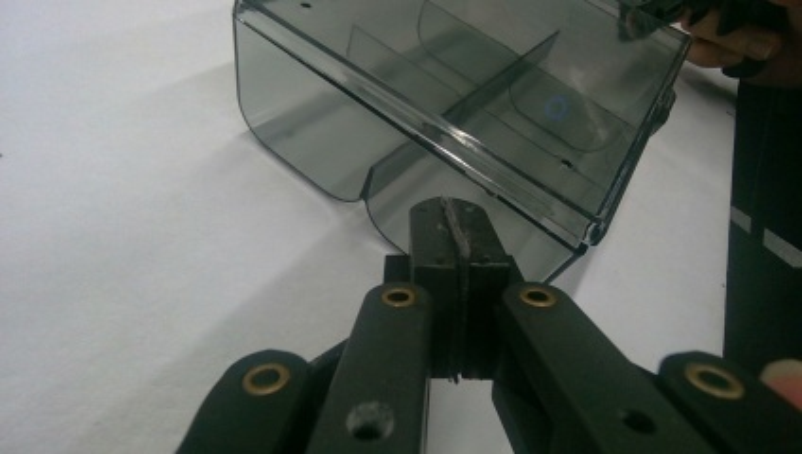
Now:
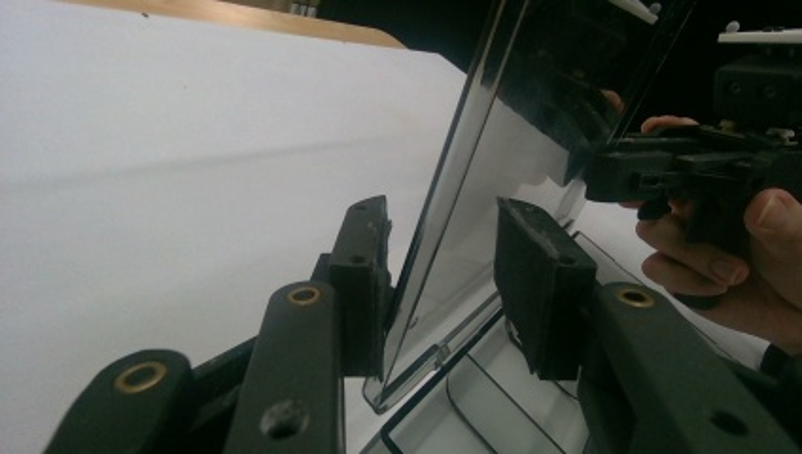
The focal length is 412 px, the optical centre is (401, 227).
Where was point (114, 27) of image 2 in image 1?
out of view
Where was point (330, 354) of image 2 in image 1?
on the gripper
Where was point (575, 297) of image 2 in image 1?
on the gripper
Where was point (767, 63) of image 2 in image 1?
out of view
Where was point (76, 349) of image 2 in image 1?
[21, 51]
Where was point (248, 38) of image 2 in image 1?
out of view
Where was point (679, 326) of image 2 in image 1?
on the gripper
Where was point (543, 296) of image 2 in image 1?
on the gripper
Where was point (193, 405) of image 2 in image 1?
on the gripper
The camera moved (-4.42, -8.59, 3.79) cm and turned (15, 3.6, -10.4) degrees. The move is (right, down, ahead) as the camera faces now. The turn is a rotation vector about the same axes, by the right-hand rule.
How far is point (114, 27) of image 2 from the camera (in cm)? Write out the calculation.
Match in image 1: out of view, so can't triangulate
Depth by eye ≈ 25.9 cm
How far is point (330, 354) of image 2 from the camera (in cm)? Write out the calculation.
Match in image 1: it moves with the camera, so can't triangulate
Depth by eye ≈ 5.8 cm
